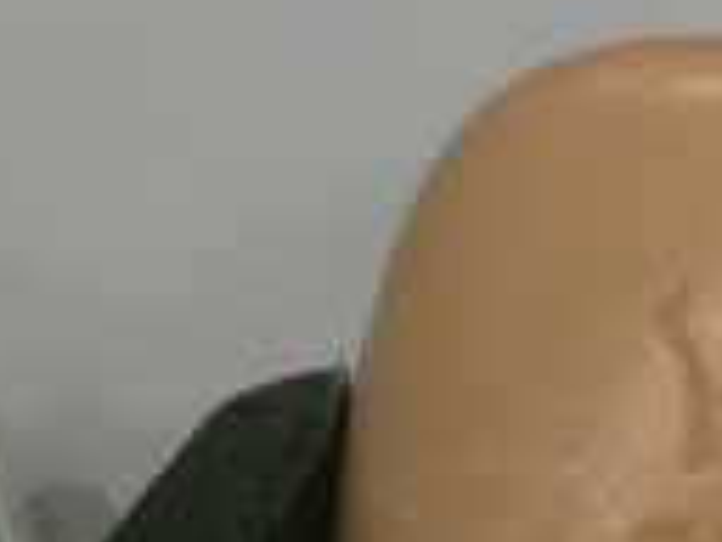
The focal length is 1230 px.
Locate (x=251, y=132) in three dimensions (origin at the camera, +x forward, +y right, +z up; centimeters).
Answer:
(26.9, -2.2, 2.8)

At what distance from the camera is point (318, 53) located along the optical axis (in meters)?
0.283

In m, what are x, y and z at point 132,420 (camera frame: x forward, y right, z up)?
(0.227, -0.040, -0.027)

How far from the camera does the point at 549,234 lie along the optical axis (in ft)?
0.269

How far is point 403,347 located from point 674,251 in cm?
1.9

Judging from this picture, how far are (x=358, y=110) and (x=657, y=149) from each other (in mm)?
191

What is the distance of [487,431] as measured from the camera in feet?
0.251

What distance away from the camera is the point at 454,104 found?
270 mm

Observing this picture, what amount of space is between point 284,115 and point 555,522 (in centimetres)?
20.7

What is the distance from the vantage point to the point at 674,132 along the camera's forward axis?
83mm

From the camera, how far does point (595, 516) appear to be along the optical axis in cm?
7.1

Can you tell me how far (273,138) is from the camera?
26.8cm

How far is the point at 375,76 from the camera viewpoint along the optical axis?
277 mm

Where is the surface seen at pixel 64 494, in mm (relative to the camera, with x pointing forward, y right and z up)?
(219, -50, -39)

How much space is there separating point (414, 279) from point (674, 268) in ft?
0.061

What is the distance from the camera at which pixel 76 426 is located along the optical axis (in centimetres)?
22.8
